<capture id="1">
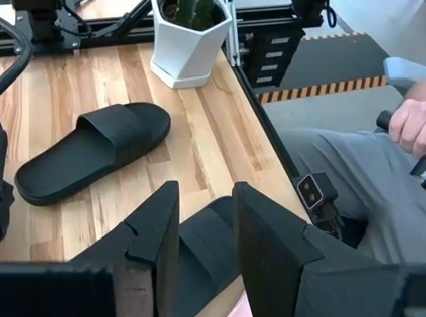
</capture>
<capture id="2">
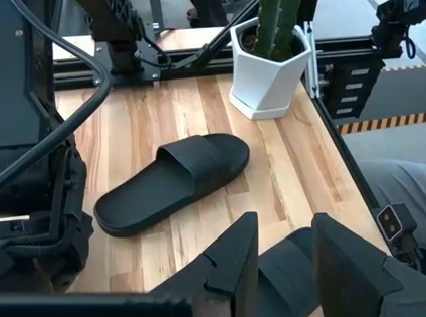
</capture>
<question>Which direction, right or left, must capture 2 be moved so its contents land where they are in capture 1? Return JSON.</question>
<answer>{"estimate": "left"}</answer>
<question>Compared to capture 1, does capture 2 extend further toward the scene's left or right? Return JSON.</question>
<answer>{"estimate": "left"}</answer>
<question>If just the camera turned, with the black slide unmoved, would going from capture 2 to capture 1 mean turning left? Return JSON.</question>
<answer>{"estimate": "no"}</answer>
